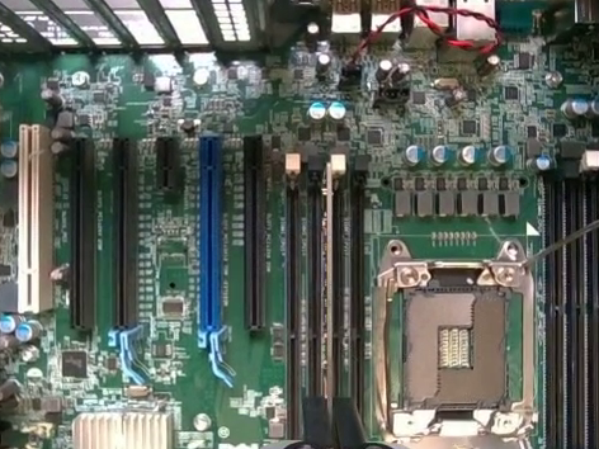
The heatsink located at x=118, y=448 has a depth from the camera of 22.9 centimeters.
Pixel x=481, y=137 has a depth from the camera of 24.2 centimeters.
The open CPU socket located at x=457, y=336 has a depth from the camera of 23.9 centimeters.
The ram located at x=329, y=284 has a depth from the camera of 23.3 centimeters.
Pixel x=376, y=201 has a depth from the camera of 24.1 centimeters.
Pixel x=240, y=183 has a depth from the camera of 24.0 centimeters.
